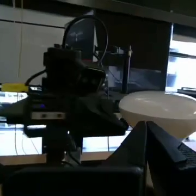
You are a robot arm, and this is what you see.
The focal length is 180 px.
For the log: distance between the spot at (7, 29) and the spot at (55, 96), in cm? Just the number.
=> 276.3
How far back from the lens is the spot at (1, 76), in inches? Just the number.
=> 105.9
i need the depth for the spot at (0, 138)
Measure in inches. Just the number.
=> 116.2
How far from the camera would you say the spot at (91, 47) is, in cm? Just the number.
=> 100.7
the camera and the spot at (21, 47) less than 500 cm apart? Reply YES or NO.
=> YES
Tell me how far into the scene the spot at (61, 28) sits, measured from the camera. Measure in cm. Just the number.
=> 265.1
